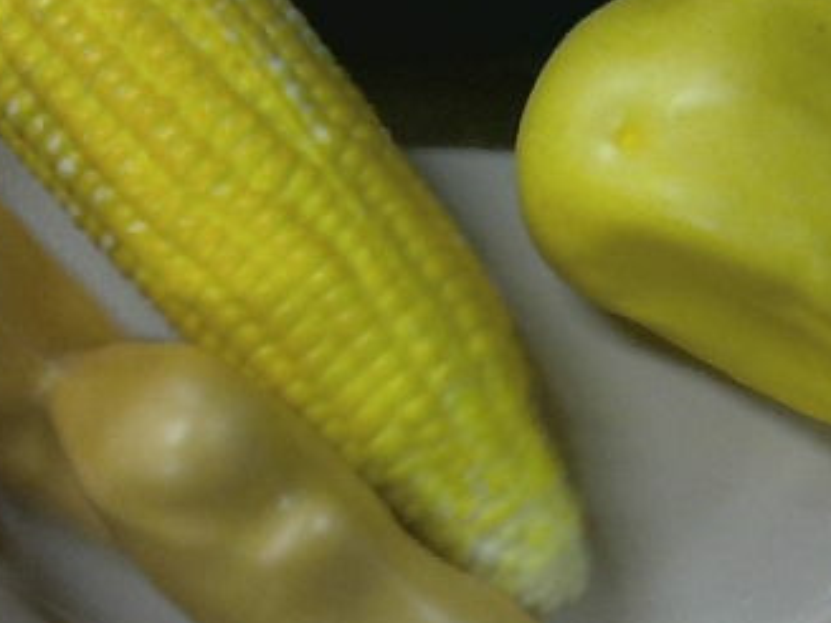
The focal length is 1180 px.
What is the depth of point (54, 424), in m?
0.170
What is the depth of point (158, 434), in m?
0.155
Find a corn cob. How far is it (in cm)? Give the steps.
Location: (122, 46)
Edge pixels: (105, 246), (322, 52)
Size in pixels = √((322 − 105)² + (246 − 52)²) = 291 px
Actual size ≈ 4.4 cm
Depth = focal length × actual size ÷ size in pixels = 1180 × 4.4 ÷ 291 = 17.8 cm
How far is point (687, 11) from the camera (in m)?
0.172
